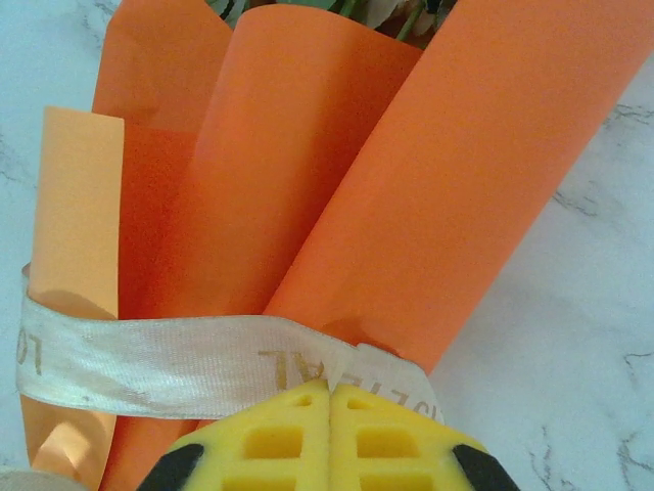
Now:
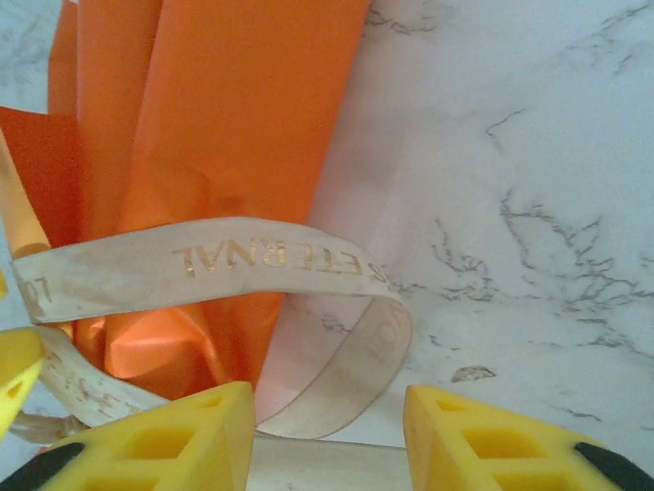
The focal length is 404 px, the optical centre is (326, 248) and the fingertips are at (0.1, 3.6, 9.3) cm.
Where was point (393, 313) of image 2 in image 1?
out of view
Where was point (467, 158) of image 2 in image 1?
[594, 375]
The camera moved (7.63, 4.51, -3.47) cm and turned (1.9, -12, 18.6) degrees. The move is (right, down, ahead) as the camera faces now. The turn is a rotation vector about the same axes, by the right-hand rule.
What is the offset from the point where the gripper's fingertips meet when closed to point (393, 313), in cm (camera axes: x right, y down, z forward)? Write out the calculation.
Match in image 1: out of view, so can't triangulate
Depth by eye ≈ 15.3 cm
Right of the camera = (x - centre x) * depth / focal length = (393 - 326) * 15.3 / 404 = 2.5 cm
Down from the camera = (y - centre y) * depth / focal length = (313 - 248) * 15.3 / 404 = 2.5 cm
From the fingertips = (right, down, depth) - fingertips = (2.5, 2.5, 15.3) - (0.1, 3.6, 9.3) = (2.4, -1.1, 6.0) cm
Is that point where the fingertips would close? no
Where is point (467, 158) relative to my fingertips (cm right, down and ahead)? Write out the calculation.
Match in image 1: (594, 375)
Lens distortion: small
Without the rotation = (594, 375) rotated by (-1.9, 12, -18.6) degrees = (778, 289)
Shift in x = 778 - 467 = 311 px
Pixels from centre = 778 - 326 = 452 px
Depth = (focal length * move right - pixels from centre * move ahead) / shift = (404 * 7.63 - 452 * (-3.47)) / 311 = (3082.52 - (-1568.44)) / 311 = 4650.96 / 311 = 15.0 cm
Right of the camera = (x - centre x) * depth / focal length = (467 - 326) * 15.0 / 404 = 5.2 cm
Down from the camera = (y - centre y) * depth / focal length = (158 - 248) * 15.0 / 404 = -3.3 cm
From the fingertips = (right, down, depth) - fingertips = (5.2, -3.3, 15.0) - (0.1, 3.6, 9.3) = (5.1, -6.9, 5.7) cm
Is that point where the fingertips would close? no
